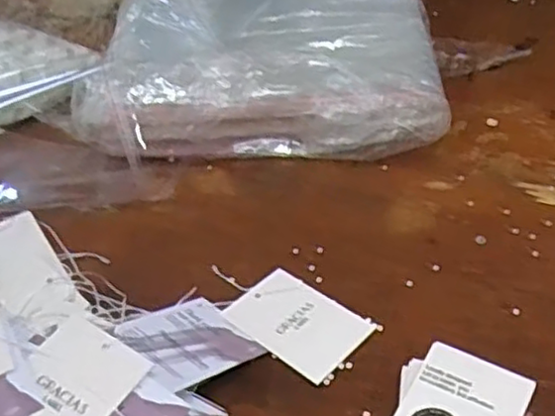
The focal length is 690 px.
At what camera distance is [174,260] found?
0.527m

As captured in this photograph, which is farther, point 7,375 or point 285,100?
point 285,100

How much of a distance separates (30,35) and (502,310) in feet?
1.781

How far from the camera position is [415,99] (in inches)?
22.20

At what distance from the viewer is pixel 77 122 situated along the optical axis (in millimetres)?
603

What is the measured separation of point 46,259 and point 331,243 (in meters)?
0.203

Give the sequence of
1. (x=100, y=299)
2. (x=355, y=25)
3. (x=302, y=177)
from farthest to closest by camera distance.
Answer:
(x=355, y=25) > (x=302, y=177) > (x=100, y=299)

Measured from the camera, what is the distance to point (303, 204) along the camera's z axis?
56.4 centimetres

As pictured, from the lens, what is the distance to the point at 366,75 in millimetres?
590

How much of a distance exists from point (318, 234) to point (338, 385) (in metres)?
0.140

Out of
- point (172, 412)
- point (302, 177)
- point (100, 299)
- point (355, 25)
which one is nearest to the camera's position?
point (172, 412)

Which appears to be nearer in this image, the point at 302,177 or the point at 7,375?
the point at 7,375

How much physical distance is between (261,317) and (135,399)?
0.118 m

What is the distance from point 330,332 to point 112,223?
8.49 inches

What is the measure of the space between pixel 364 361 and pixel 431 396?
6.8cm

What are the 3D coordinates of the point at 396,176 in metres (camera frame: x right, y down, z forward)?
(0.101, -0.026, 0.578)

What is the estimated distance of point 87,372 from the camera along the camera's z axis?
1.279ft

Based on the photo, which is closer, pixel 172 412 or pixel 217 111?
pixel 172 412

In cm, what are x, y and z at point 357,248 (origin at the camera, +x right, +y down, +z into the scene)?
(6.0, 3.0, 51.9)

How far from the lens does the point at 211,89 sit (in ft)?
1.953

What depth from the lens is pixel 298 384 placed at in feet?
1.416

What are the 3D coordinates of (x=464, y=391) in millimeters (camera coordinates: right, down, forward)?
(105, 103, 381)

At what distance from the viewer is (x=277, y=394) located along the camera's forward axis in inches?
16.83
